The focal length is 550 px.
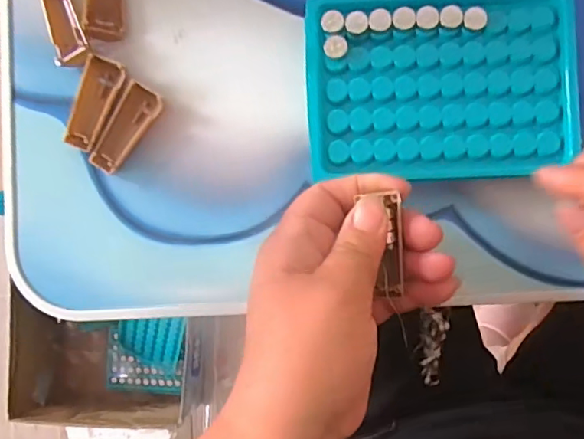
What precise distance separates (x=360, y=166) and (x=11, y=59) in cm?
20.0

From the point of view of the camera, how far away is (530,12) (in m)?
0.282

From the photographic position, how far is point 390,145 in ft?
0.918

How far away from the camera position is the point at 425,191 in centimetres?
29.1

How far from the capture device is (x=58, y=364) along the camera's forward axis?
0.789 meters

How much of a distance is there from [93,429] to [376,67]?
592mm

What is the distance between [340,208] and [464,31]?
0.376ft

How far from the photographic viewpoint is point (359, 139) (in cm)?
28.2

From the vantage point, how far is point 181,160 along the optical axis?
0.302 m

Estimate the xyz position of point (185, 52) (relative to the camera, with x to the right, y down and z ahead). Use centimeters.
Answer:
(-5.7, -9.0, 31.1)

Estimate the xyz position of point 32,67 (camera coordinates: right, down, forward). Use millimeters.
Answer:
(-144, -84, 322)

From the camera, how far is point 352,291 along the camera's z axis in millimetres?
210

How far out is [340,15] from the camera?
0.286 m

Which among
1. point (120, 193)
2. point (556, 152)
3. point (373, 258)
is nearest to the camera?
point (373, 258)

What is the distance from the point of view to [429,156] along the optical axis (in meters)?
0.278

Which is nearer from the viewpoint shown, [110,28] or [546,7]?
[546,7]

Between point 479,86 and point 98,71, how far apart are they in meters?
0.199

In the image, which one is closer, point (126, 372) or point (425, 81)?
point (425, 81)

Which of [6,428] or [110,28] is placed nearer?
[110,28]

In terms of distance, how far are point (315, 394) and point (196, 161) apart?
0.496 ft

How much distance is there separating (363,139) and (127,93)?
0.127 metres

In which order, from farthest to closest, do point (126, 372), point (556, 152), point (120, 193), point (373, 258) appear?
point (126, 372)
point (120, 193)
point (556, 152)
point (373, 258)

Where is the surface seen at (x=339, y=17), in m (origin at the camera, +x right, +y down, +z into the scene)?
(0.024, -0.100, 0.285)
